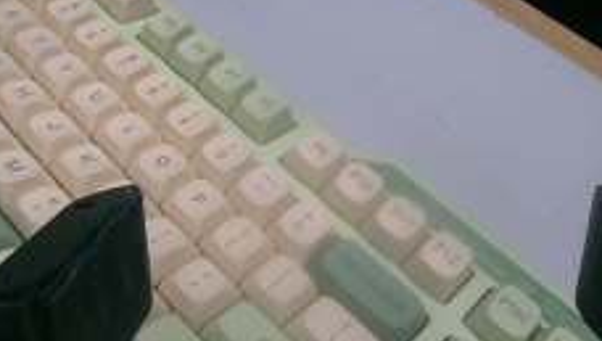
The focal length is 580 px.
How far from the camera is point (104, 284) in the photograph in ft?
0.266

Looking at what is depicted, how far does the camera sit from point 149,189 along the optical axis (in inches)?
7.31

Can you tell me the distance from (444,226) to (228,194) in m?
0.076

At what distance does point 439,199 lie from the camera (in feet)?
0.693

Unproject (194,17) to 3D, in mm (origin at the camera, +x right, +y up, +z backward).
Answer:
(-57, 82, -316)

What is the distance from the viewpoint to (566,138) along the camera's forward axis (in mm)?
321

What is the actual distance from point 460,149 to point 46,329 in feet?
0.826

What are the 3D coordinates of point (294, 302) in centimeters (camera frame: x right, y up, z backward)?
(-0.2, -3.8, -16.5)

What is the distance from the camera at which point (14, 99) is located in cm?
19.6

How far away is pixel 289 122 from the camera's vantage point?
0.217 meters

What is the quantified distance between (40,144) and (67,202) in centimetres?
2.6

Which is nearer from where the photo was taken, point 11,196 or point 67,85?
point 11,196

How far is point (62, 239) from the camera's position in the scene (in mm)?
79

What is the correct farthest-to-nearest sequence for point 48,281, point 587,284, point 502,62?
point 502,62, point 587,284, point 48,281

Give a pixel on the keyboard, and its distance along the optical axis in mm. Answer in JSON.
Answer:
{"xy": [27, 83], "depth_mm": 202}

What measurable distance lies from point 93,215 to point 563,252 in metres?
0.228

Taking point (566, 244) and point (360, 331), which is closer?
point (360, 331)

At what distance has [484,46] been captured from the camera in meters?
0.375
